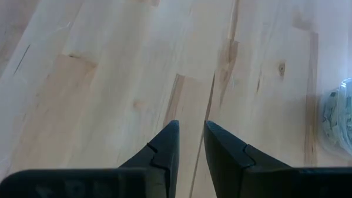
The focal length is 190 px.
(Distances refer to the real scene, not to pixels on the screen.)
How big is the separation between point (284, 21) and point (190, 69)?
15.1 cm

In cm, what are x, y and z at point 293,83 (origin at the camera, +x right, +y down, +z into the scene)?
(14.6, -1.9, 23.6)

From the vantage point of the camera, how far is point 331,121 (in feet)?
0.659

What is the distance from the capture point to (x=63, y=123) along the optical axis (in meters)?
0.195

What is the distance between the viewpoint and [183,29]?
0.236 meters

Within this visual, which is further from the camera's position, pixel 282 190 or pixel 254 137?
pixel 254 137

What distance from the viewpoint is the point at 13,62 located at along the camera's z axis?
0.204m

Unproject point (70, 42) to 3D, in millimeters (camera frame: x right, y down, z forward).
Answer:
(-120, -64, 216)

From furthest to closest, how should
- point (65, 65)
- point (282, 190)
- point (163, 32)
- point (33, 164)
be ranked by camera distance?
point (163, 32) > point (65, 65) > point (33, 164) > point (282, 190)

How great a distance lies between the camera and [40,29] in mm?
216

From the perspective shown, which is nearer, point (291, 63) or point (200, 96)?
point (200, 96)

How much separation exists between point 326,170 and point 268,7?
28.1cm

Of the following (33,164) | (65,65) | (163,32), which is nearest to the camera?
(33,164)

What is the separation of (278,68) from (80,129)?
241 mm

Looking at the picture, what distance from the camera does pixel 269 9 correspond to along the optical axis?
258 millimetres

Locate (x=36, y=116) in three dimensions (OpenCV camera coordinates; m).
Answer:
(-0.141, 0.018, 0.194)

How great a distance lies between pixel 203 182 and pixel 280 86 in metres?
0.148

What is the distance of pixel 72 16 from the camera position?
0.224 metres

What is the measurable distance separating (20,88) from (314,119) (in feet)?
1.088

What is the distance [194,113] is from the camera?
21.3 centimetres

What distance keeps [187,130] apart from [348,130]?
0.520 feet

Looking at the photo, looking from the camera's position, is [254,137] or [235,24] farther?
[235,24]

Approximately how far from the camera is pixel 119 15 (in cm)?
23.1
